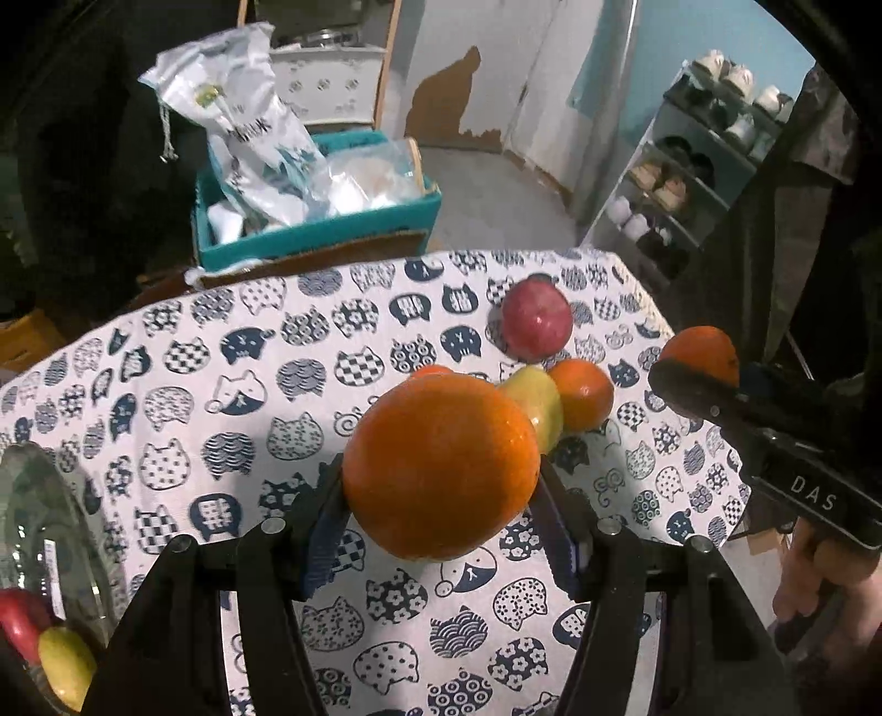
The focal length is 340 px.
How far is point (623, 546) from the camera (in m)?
0.07
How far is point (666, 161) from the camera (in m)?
0.72
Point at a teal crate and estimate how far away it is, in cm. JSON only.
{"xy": [418, 215], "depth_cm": 45.4}
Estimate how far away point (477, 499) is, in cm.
7.9
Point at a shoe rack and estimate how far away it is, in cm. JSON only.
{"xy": [696, 190], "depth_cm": 68.7}
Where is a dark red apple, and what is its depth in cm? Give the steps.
Location: (537, 316)
Edges: (519, 282), (551, 355)
Apparent size = sqrt((551 - 519)^2 + (355 - 282)^2) = 80 px
Physical size ≈ 7.1 cm
Depth = focal length * physical size / apparent size = 340 * 7.1 / 80 = 30.2 cm
